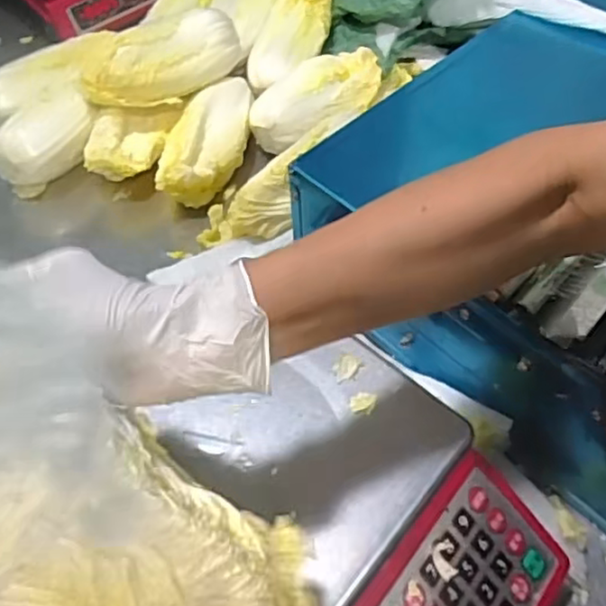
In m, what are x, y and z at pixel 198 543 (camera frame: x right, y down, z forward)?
(-0.040, 0.089, 0.285)

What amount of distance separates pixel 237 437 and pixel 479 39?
0.429 metres

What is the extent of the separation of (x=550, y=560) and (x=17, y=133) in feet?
2.010

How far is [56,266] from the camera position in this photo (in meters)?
0.321

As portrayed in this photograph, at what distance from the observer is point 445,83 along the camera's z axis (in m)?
0.572

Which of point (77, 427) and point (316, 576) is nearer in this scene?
point (77, 427)

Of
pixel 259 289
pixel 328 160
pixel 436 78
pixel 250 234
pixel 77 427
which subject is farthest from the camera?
pixel 250 234

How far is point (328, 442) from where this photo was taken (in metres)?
0.447

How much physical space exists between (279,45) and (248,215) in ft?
0.958

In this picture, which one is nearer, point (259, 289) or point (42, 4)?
point (259, 289)

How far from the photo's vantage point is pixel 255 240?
663 millimetres

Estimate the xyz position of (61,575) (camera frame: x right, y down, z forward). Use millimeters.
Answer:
(-83, 90, 259)

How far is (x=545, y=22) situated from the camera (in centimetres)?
60.6

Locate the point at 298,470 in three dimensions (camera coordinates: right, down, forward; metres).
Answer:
(-0.002, 0.097, 0.438)

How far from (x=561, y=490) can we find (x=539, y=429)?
48 millimetres

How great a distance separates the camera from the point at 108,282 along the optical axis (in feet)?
1.050

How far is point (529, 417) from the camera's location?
0.510 metres

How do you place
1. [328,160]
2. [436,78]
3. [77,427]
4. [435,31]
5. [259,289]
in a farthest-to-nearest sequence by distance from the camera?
[435,31] → [436,78] → [328,160] → [259,289] → [77,427]

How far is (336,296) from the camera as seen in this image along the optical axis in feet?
1.066

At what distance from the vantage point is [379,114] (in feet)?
1.798

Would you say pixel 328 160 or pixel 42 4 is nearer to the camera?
pixel 328 160

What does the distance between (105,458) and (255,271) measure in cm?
10.1

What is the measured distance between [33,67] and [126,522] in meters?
0.690
